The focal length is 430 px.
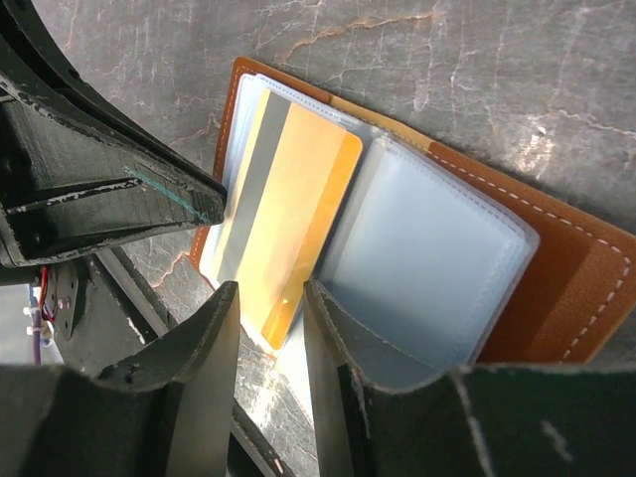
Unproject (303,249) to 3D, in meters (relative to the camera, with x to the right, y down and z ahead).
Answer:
(-0.005, 0.004, 0.149)

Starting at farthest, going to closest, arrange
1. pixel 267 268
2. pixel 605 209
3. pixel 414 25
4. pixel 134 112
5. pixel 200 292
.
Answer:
1. pixel 134 112
2. pixel 200 292
3. pixel 267 268
4. pixel 414 25
5. pixel 605 209

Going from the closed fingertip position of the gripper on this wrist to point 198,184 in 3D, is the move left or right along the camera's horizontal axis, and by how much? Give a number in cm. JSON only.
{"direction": "left", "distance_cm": 3.2}

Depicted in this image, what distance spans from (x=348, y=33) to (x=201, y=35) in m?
0.094

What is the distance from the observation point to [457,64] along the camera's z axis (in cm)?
12.4

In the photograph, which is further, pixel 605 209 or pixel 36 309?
pixel 36 309

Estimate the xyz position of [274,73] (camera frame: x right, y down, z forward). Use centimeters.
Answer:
(-1.7, -6.5, 16.7)

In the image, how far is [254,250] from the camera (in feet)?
0.552

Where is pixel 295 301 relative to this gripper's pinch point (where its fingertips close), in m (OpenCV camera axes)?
(0.008, 0.005, 0.005)

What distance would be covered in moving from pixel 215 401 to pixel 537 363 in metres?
0.078

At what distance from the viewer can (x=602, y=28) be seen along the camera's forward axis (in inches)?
4.03

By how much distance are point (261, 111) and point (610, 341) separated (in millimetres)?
127

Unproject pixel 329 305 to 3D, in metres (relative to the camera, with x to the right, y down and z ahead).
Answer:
(0.003, 0.018, 0.116)

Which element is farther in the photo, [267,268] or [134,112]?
[134,112]

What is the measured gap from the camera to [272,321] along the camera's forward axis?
162 mm

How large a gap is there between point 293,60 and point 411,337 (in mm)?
112

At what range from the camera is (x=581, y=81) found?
10.5 centimetres

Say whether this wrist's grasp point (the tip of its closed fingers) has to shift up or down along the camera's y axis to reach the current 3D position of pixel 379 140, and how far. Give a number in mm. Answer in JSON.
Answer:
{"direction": "up", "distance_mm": 47}

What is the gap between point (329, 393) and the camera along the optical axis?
81 millimetres

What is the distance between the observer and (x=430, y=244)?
11.8 cm

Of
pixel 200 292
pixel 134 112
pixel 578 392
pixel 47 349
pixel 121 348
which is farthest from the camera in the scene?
pixel 47 349

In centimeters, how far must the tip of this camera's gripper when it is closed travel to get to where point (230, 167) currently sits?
6.1

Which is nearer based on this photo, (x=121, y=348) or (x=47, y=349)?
(x=121, y=348)

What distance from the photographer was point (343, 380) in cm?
7.0

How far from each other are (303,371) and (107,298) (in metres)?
0.199

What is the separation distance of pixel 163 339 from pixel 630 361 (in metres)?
0.103

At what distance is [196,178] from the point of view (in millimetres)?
172
